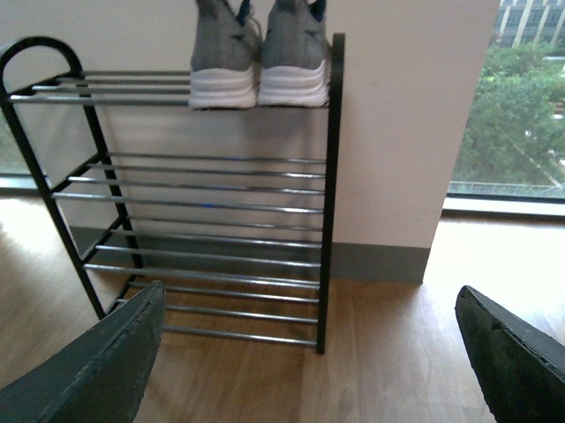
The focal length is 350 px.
* **Euclidean distance to the rack at (331, 194) from fingertips (inches):** 15.1
